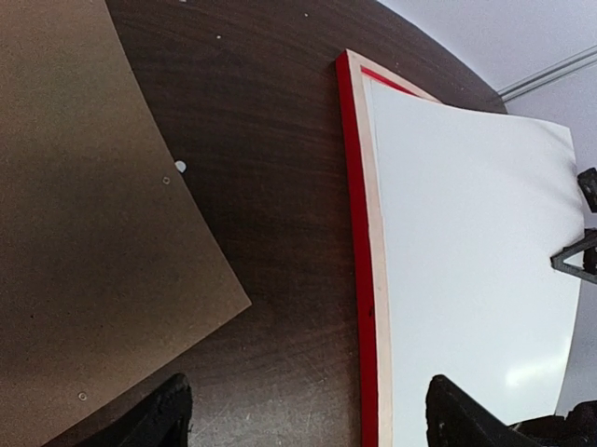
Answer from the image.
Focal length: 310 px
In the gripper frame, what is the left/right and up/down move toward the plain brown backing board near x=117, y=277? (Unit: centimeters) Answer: Roughly 10.4 cm to the left and 0.4 cm up.
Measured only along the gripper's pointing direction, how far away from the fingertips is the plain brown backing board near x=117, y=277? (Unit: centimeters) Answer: 6.1 cm forward.
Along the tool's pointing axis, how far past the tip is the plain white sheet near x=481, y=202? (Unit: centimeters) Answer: Close to 23.1 cm.
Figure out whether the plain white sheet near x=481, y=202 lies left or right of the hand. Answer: I'd say right.
